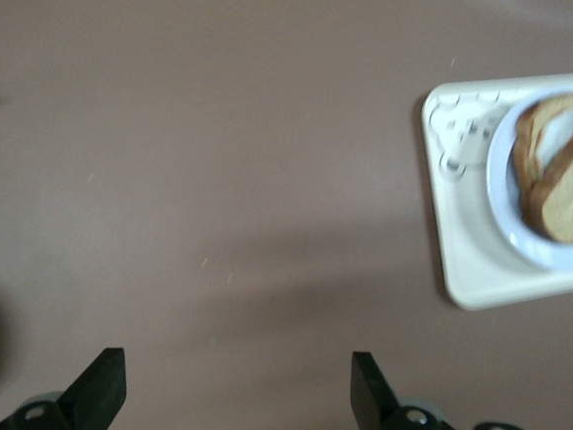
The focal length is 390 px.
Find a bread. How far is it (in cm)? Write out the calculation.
Position in the image: (548, 123)
Edge pixels: (516, 131), (554, 155)
Size in pixels = √((554 - 516)² + (155 - 131)²) = 45 px
Physical size ≈ 4.8 cm
Depth = focal length · physical size / size in pixels = 390 · 4.8 / 45 = 41.6 cm
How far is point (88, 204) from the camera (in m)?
0.40
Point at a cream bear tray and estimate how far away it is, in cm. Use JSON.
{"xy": [486, 274], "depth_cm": 47.1}
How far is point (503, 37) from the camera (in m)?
0.49
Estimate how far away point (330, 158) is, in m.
0.45
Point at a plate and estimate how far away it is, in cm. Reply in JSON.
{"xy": [554, 256], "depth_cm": 47.0}
